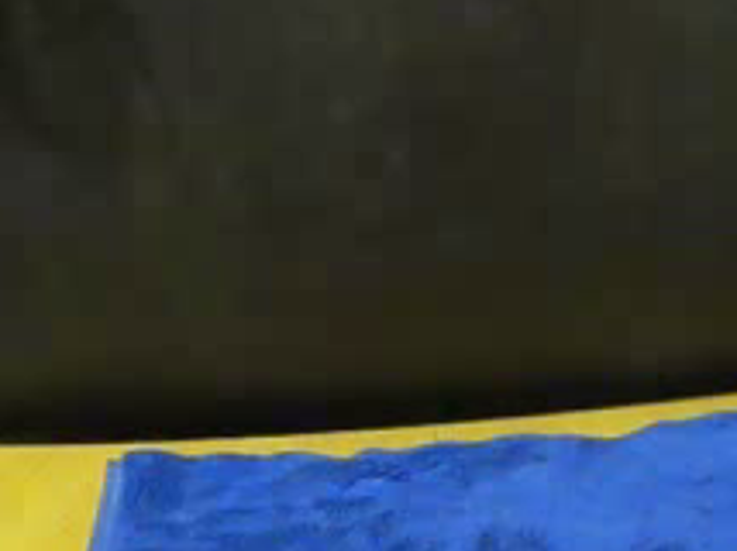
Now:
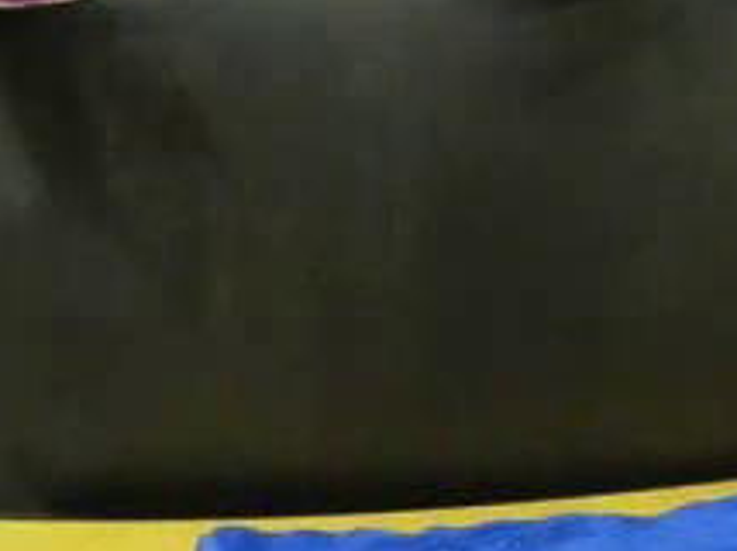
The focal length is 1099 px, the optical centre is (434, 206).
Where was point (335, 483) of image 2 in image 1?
[275, 403]
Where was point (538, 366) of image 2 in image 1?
[494, 270]
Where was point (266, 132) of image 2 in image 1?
[190, 17]
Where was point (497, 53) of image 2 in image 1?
out of view
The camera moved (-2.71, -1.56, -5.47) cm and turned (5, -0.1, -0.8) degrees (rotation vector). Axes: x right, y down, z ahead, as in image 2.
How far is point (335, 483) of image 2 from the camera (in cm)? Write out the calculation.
Same point in image 1: (275, 403)
Lens distortion: too large to triangulate
Depth ≈ 59.5 cm
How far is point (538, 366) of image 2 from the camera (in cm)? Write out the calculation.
Same point in image 1: (494, 270)
Lens distortion: too large to triangulate
Depth ≈ 59.0 cm
